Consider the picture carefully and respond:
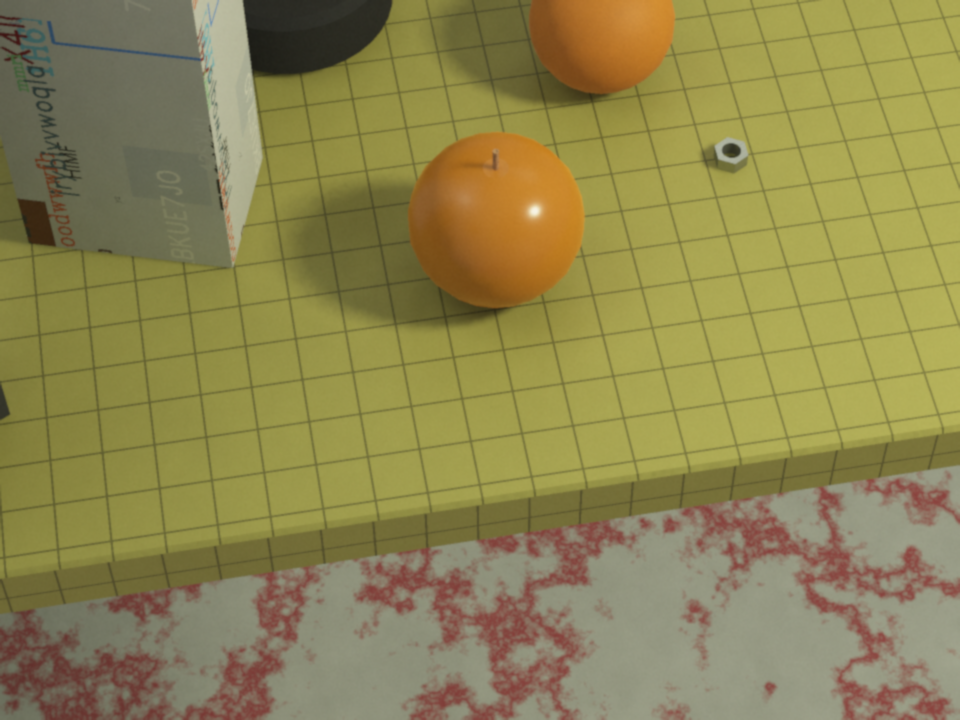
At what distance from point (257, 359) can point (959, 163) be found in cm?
30.8

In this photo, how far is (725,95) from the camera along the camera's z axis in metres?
1.042

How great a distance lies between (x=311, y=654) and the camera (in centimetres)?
184.5

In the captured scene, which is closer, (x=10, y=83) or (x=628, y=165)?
(x=10, y=83)

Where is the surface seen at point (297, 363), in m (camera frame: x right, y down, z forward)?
(-0.073, 0.001, 0.963)

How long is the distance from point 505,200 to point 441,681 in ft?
3.123

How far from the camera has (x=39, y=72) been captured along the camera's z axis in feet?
2.974

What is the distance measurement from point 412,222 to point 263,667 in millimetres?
943

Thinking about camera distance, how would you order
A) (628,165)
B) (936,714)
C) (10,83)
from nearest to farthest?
1. (10,83)
2. (628,165)
3. (936,714)

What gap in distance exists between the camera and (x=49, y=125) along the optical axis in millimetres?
932

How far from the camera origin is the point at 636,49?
3.298 feet

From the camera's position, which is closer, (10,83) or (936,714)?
(10,83)

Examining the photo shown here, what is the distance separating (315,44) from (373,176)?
0.065m

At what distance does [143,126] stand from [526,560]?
1012 mm

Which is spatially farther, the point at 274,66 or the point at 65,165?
the point at 274,66

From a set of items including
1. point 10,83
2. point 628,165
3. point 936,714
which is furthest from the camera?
point 936,714

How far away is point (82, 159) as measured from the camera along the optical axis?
0.946 m

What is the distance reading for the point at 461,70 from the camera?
1.051 meters

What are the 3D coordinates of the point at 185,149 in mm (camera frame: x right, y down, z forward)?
(-113, -81, 931)

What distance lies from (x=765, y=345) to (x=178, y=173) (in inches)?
9.55

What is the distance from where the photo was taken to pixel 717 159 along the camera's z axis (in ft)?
3.330

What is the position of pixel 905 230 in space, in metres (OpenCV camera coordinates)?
(0.176, -0.054, 0.999)

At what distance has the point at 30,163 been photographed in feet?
3.128
